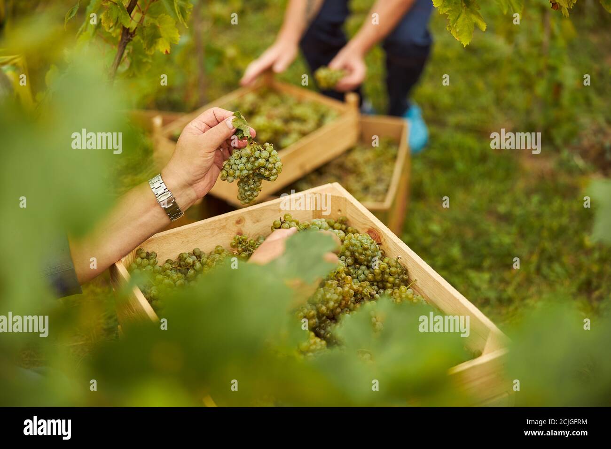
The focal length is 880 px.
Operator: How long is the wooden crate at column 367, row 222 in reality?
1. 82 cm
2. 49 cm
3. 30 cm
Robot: 2
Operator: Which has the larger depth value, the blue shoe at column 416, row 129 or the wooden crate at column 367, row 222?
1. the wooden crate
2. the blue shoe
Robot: 2
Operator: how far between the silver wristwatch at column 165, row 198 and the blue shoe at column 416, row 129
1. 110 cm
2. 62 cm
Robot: 1
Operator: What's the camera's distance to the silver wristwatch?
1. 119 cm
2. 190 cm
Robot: 1
